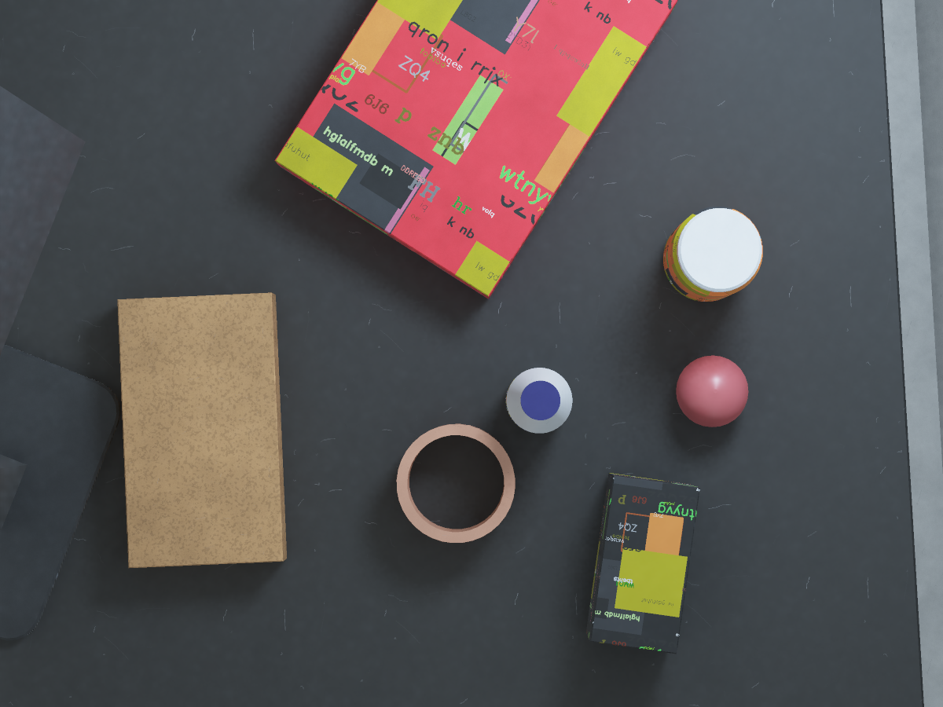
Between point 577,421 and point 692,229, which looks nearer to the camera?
point 692,229

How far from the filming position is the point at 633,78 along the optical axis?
6.632 ft

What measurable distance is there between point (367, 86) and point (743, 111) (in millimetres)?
304

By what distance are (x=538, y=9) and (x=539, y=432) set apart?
0.333 meters

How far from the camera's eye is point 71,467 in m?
2.007

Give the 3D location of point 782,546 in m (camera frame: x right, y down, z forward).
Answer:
(0.249, 0.154, 2.013)

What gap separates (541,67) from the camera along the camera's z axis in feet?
6.460

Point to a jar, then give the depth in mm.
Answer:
(713, 254), 1890 mm

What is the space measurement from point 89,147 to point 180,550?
1.094ft

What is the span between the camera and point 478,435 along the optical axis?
77.49 inches

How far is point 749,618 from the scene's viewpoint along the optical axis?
2012mm

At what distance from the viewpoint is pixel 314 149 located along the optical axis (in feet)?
6.459

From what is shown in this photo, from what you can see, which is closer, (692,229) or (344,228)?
(692,229)

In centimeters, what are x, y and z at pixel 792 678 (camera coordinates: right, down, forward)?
(25.7, 26.0, 201.1)

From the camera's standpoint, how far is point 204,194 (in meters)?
2.021

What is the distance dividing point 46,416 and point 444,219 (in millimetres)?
356

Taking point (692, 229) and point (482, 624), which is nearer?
point (692, 229)

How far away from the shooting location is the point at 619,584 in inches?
76.21

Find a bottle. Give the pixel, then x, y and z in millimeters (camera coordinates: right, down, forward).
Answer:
[539,400], at (51, 35, 1895)
